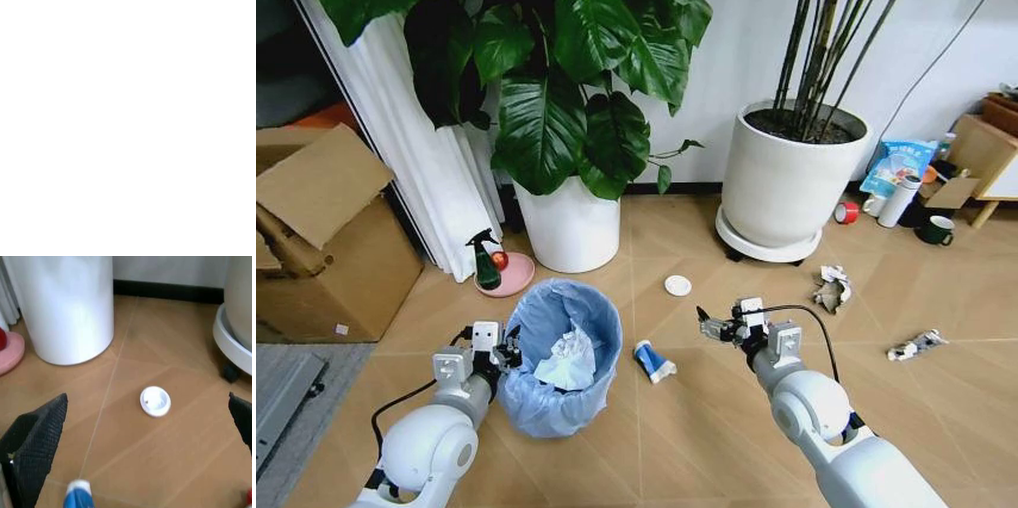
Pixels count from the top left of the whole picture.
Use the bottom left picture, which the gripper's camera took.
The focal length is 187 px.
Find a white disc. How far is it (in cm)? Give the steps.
Pixel: (155, 400)
Edge pixels: (140, 401), (170, 401)
Size in the image = 170 - 140 = 30 px
Physical size ~ 9.4 cm
Depth = focal length * physical size / size in the image = 187 * 9.4 / 30 = 58.6 cm
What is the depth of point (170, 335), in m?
0.80
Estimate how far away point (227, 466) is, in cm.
46.7
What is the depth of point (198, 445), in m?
0.50
